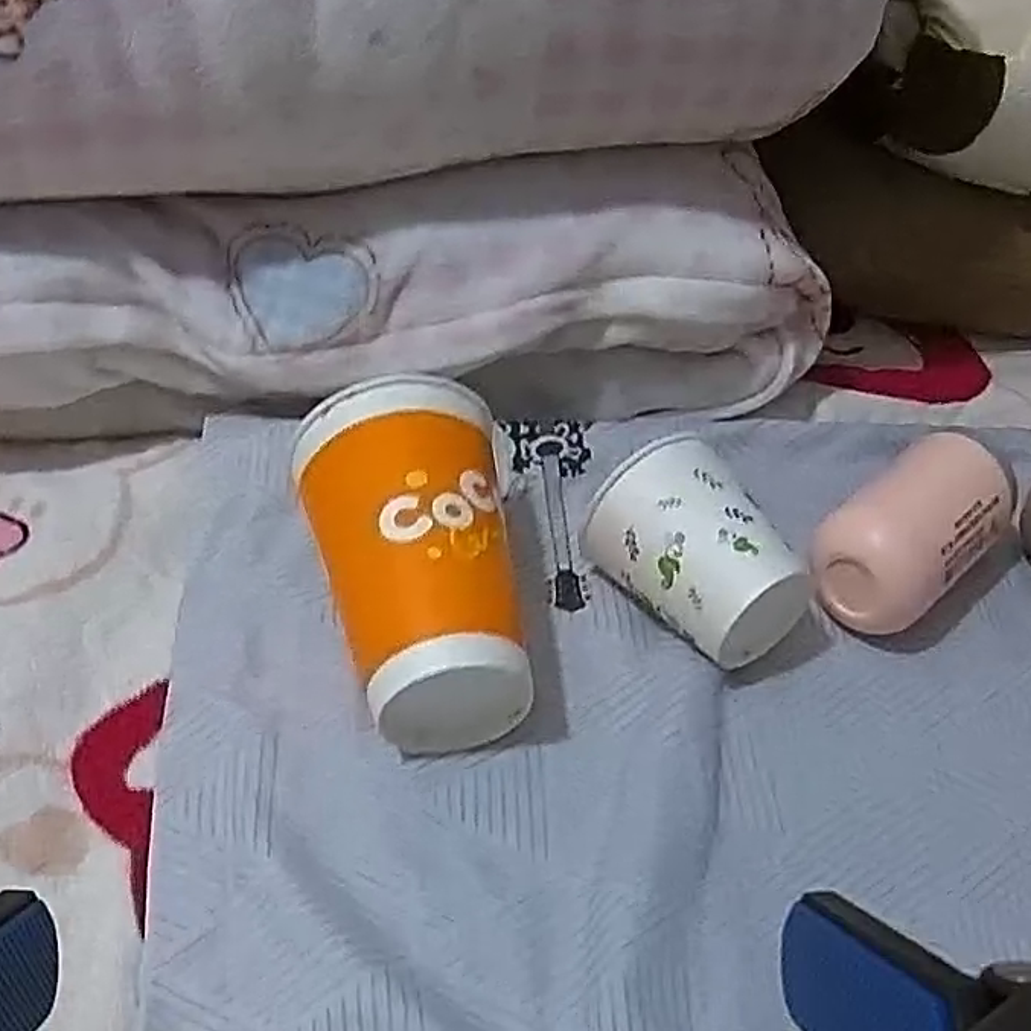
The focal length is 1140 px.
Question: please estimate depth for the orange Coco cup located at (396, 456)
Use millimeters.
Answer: Around 439 mm.

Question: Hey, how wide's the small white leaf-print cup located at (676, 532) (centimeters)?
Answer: Around 6.1 cm.

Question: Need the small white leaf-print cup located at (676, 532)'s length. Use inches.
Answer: Around 3.8 in.

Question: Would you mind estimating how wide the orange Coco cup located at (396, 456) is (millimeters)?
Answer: Around 69 mm.

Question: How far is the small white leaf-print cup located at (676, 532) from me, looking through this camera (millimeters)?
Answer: Around 442 mm.

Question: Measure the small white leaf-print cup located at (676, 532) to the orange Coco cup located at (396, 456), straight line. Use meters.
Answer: Around 0.115 m.

